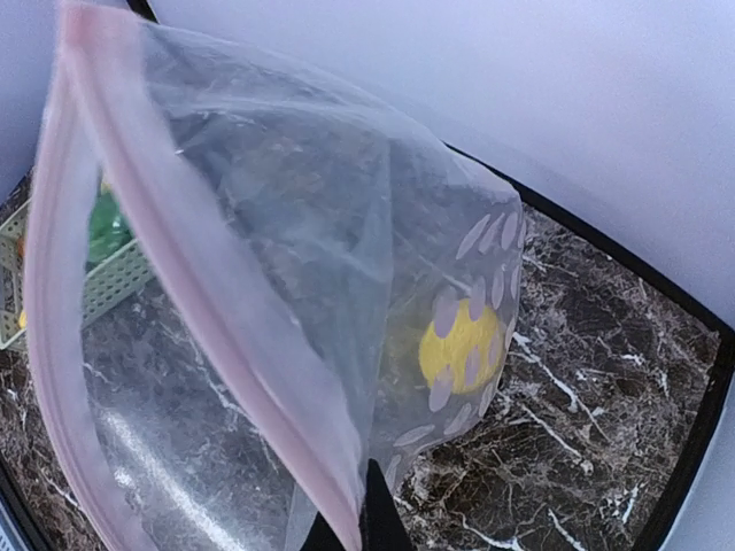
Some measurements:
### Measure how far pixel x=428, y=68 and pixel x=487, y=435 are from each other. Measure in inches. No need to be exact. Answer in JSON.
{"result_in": 15}

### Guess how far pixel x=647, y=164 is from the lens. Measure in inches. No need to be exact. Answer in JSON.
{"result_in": 12}

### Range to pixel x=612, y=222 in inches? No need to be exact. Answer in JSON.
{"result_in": 15}

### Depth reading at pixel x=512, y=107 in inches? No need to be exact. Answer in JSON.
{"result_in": 14}

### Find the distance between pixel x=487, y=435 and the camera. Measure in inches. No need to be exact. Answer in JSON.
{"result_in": 13}

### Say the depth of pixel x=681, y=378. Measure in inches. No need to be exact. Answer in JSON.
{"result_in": 13}

